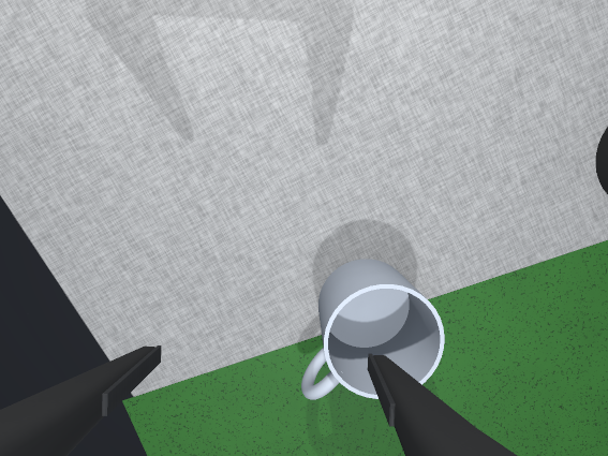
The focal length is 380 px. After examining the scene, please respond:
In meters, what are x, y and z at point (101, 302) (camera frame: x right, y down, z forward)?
(-0.176, 0.065, 0.330)

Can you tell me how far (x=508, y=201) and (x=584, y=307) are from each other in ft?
0.41

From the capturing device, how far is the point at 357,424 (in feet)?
1.14

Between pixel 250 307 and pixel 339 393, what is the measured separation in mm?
116

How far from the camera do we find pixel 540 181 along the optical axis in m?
0.32

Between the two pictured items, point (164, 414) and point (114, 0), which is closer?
point (114, 0)

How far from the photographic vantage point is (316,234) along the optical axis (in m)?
0.32

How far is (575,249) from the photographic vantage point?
1.076 ft

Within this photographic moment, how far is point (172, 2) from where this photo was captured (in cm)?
29.8

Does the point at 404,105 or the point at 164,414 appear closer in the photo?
the point at 404,105

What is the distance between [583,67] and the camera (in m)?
0.31

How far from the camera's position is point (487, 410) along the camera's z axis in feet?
1.14

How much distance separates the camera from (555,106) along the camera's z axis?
1.022 feet

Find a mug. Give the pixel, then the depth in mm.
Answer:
(372, 328), 331 mm

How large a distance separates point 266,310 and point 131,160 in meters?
0.17

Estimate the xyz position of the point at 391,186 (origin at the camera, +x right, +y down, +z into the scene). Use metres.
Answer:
(0.075, -0.036, 0.319)

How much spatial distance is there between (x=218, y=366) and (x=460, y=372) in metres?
0.22
